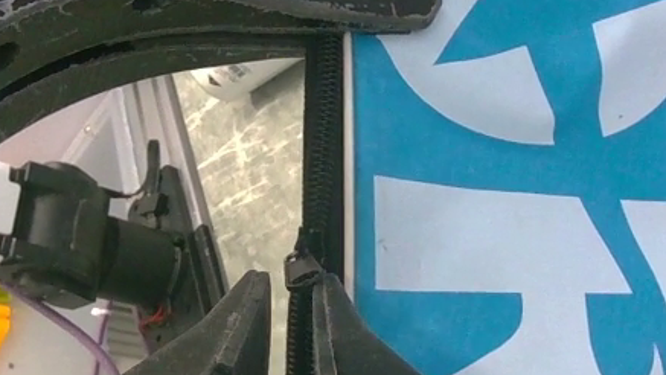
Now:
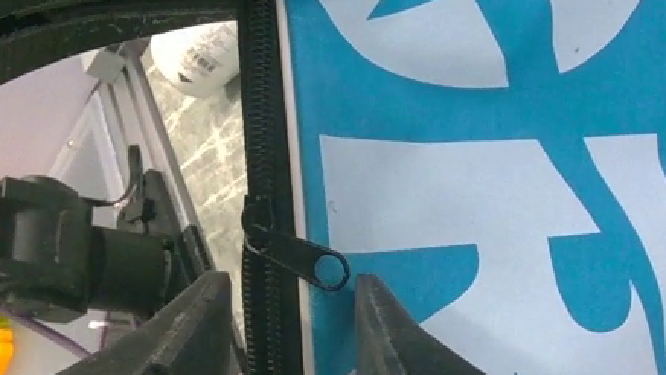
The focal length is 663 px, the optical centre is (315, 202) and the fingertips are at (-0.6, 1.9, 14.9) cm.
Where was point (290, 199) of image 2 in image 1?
[342, 234]
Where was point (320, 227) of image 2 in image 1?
[368, 263]
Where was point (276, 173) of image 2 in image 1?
[331, 208]
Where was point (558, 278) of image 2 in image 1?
[592, 334]
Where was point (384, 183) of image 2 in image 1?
[433, 226]
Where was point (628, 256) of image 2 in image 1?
[655, 319]
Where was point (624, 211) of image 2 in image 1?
[654, 274]
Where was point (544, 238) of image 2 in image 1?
[582, 294]
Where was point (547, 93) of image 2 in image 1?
[591, 154]
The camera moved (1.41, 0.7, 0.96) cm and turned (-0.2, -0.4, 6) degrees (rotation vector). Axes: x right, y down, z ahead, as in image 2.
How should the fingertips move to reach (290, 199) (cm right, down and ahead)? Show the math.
Match in image 1: (342, 234)
Lens distortion: small
Without the rotation = (342, 234) rotated by (0.2, 0.4, -6) degrees = (350, 228)
Parallax in x = 350 - 290 = 60 px
Pixels from centre = 350 - 315 = 35 px
Depth = (focal length · move right - pixels from centre · move ahead) / parallax = (663 · 1.41 - 35 · 0.96) / 60 = (934.83 - 33.6) / 60 = 901.23 / 60 = 15.0 cm
Right of the camera = (x - centre x) · depth / focal length = (290 - 315) · 15.0 / 663 = -0.6 cm
Down from the camera = (y - centre y) · depth / focal length = (199 - 202) · 15.0 / 663 = -0.1 cm
From the fingertips = (right, down, depth) - fingertips = (-0.6, -0.1, 15.0) - (-0.6, 1.9, 14.9) = (0.0, -2.0, 0.1) cm
Is that point where the fingertips would close? no
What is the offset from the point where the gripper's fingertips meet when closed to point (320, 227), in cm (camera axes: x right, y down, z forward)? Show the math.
Match in image 1: (368, 263)
Lens distortion: small
Without the rotation = (368, 263) rotated by (0.2, 0.4, -6) degrees = (379, 255)
Parallax in x = 379 - 320 = 59 px
Pixels from centre = 379 - 315 = 64 px
Depth = (focal length · move right - pixels from centre · move ahead) / parallax = (663 · 1.41 - 64 · 0.96) / 59 = (934.83 - 61.44) / 59 = 873.39 / 59 = 14.8 cm
Right of the camera = (x - centre x) · depth / focal length = (320 - 315) · 14.8 / 663 = 0.1 cm
Down from the camera = (y - centre y) · depth / focal length = (227 - 202) · 14.8 / 663 = 0.6 cm
From the fingertips = (right, down, depth) - fingertips = (0.1, 0.6, 14.8) - (-0.6, 1.9, 14.9) = (0.7, -1.3, -0.1) cm
Is that point where the fingertips would close? maybe
